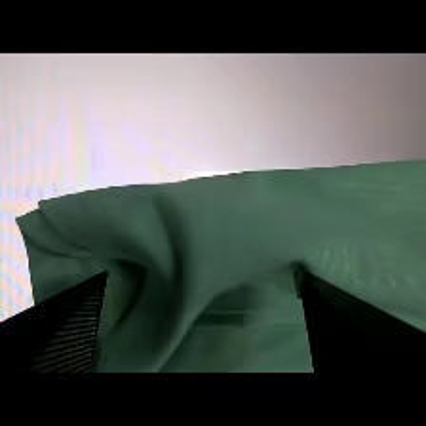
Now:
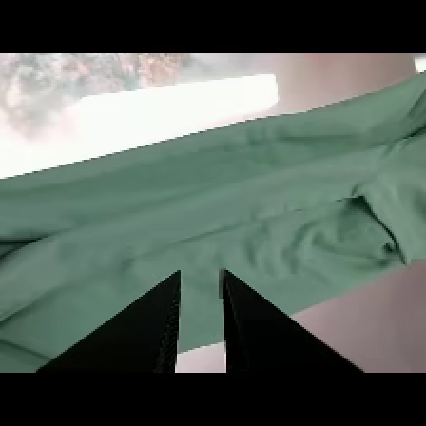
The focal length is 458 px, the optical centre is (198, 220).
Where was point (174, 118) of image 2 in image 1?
out of view
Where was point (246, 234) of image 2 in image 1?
out of view
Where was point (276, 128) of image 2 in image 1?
out of view
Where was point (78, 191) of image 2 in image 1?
out of view
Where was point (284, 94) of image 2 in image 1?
out of view
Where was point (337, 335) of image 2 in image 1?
out of view
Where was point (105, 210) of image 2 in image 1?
out of view
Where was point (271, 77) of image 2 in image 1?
out of view
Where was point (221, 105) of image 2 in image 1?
out of view
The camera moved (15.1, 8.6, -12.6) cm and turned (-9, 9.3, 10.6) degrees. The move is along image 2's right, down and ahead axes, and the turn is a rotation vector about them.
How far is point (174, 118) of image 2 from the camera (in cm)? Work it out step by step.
In image 1: out of view, so can't triangulate
Depth ~ 38.3 cm
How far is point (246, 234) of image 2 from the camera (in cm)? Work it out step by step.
In image 1: out of view, so can't triangulate
Depth ~ 40.5 cm
